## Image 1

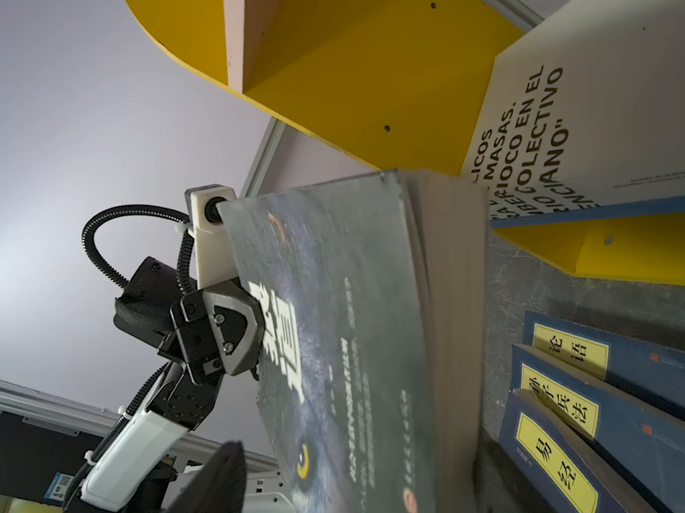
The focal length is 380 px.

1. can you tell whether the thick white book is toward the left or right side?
right
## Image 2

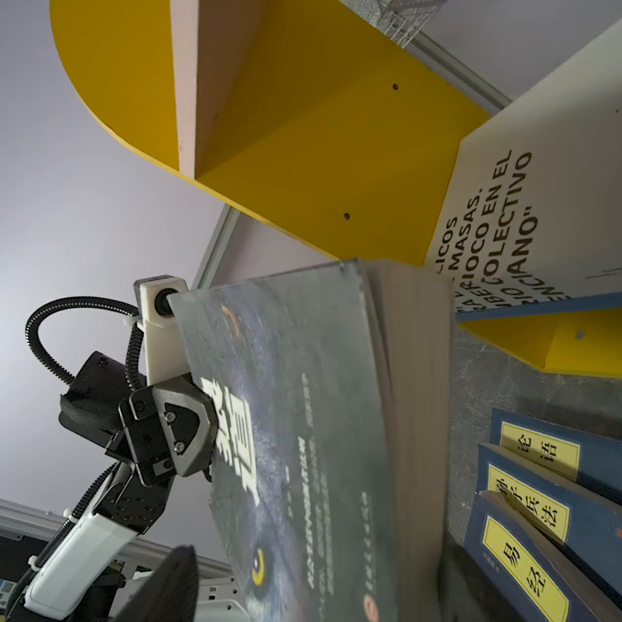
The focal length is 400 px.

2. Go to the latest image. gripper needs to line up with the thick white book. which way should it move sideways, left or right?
right
